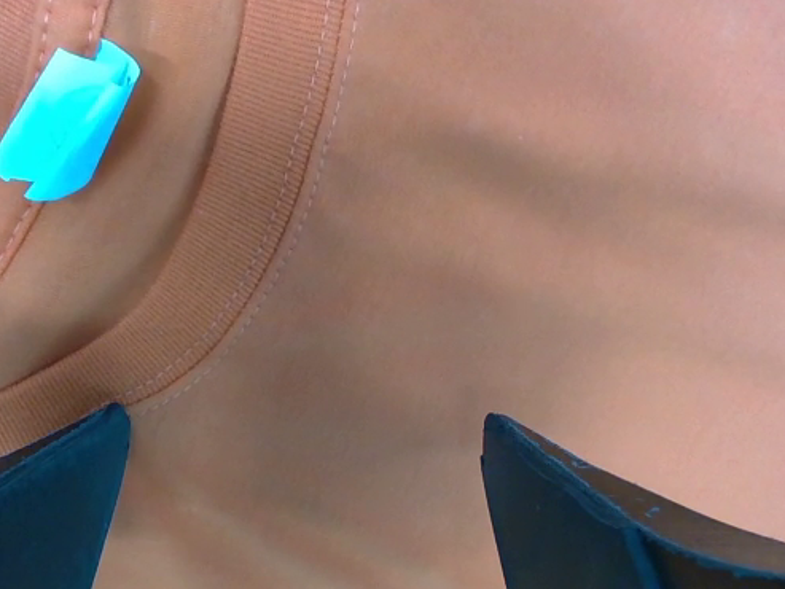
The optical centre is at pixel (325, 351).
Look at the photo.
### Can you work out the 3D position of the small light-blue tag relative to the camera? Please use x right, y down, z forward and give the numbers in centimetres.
(-4.9, -3.7, 11.1)

